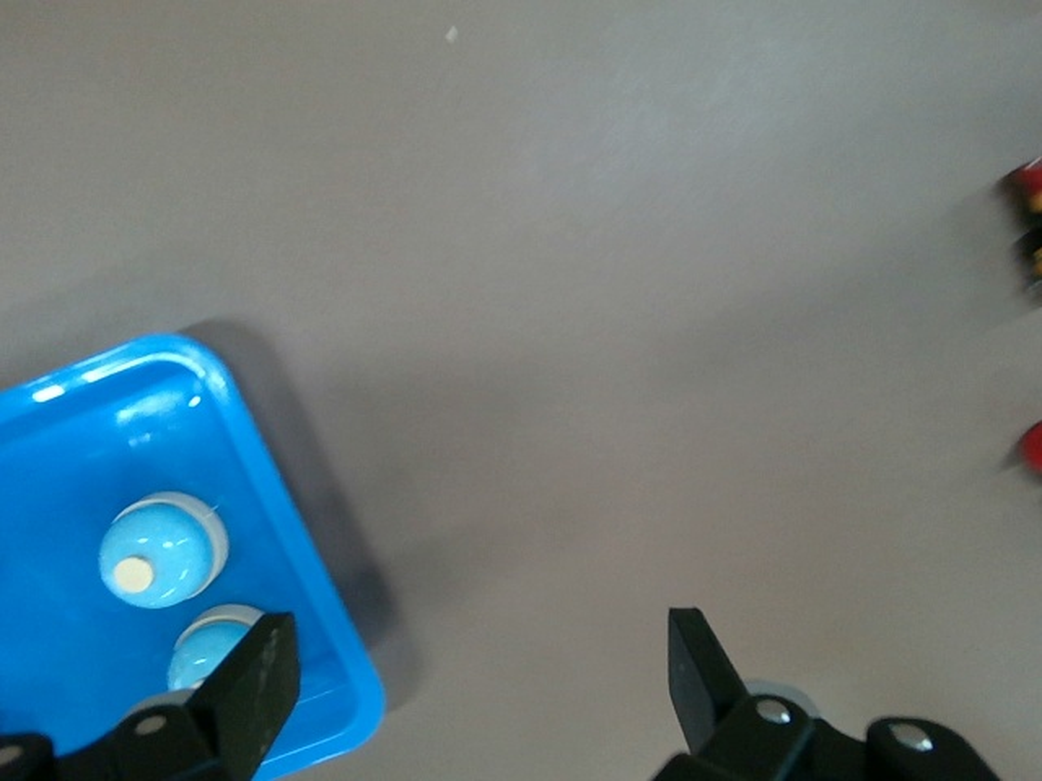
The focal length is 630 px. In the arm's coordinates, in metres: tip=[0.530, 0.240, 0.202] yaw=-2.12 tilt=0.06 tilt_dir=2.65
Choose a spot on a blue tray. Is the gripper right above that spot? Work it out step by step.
Blue tray: at (127, 423)
Where the gripper would land: (501, 432)
Error right in the image ≈ -0.214 m
Error up in the image ≈ 0.009 m
Image right, in the arm's axes = (cos(yaw), sin(yaw)) = (cos(-2.12), sin(-2.12)) = (-0.522, -0.853)
Image up, in the arm's axes = (-sin(yaw), cos(yaw)) = (0.853, -0.522)
Move = error right × image right + error up × image up = -0.214 × (-0.522, -0.853) + 0.009 × (0.853, -0.522) = (0.119, 0.178) m
New position = tip + move = (0.530, 0.240) + (0.119, 0.178) = (0.649, 0.418) m
Length of the move = √(0.119² + 0.178²) = 0.214 m
Lined up (within 0.02 m)? 0.214 ≥ 0.02, so no
